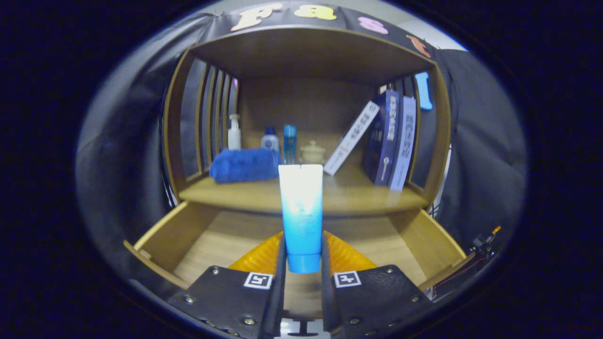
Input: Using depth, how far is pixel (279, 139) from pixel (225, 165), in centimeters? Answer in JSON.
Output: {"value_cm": 27.0}
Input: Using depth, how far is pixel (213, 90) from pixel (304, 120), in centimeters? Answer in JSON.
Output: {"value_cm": 32.6}
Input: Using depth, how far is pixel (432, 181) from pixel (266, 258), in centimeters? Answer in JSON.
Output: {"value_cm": 33.8}
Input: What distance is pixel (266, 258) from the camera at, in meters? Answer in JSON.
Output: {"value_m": 0.094}
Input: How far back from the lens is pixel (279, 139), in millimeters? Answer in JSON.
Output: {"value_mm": 528}
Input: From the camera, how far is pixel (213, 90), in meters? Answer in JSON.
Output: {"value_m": 0.293}
